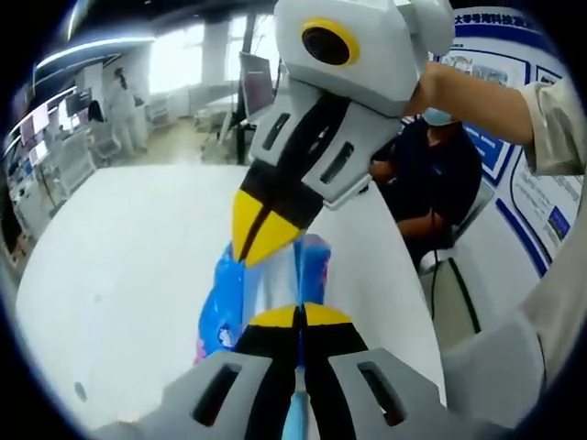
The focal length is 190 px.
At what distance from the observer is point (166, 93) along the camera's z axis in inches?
108.22

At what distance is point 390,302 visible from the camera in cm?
27.5

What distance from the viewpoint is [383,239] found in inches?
15.25

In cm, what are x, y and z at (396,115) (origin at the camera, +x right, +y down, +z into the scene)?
(5.2, -5.6, 8.6)

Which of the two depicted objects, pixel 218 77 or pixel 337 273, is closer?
pixel 337 273

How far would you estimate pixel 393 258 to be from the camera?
34.9 centimetres

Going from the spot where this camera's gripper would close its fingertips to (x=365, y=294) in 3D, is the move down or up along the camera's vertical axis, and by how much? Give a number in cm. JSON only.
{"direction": "down", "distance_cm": 7.4}

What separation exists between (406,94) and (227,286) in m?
0.147

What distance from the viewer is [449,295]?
107.5 centimetres

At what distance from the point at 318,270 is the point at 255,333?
0.067m

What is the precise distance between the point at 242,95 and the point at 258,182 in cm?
63.4

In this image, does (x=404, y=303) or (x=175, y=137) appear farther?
(x=175, y=137)

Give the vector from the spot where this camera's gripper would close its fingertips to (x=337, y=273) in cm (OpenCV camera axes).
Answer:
(6.5, 4.3, 18.9)

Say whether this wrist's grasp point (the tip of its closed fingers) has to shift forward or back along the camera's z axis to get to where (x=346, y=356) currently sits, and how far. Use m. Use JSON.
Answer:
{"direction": "back", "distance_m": 0.071}

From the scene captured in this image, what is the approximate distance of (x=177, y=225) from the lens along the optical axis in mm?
344

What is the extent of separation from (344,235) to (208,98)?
456.4 cm

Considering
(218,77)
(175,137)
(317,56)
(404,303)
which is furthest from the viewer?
(218,77)

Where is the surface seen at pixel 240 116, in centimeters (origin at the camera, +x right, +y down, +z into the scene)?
(-21.1, -35.6, 59.2)

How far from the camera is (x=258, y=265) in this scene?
0.124 m

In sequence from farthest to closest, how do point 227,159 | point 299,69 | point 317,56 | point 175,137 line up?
point 175,137 → point 227,159 → point 299,69 → point 317,56

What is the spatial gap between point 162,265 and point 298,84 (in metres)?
0.336

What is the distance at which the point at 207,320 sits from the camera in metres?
0.102

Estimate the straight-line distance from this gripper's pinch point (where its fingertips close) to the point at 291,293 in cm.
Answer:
0.5

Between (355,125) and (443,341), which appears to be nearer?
(355,125)

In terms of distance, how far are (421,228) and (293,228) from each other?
68.3 centimetres

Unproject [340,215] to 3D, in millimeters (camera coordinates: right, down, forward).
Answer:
(89, -5, 428)

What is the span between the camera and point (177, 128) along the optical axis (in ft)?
10.354
